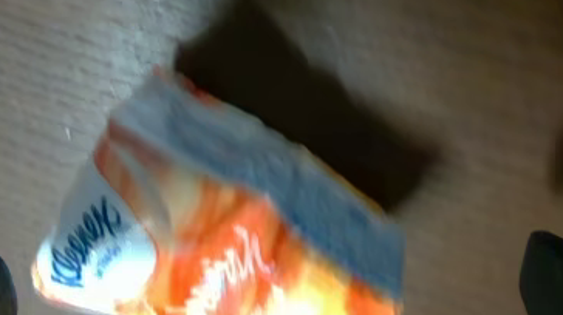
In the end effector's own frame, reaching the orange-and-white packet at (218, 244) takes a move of 0.007 m left, 0.007 m up and 0.005 m forward.
